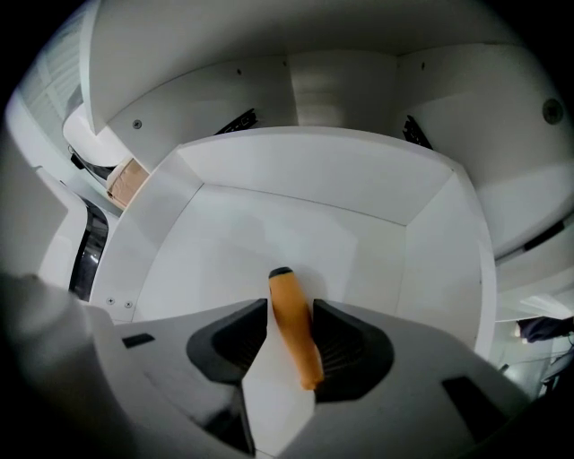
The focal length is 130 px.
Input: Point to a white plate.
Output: I can't find the white plate in this picture.
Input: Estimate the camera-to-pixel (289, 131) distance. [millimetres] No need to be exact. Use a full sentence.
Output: From the viewpoint of this photo, pixel (289, 131) is 94 millimeters away.
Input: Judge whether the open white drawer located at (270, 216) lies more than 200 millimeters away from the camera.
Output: no
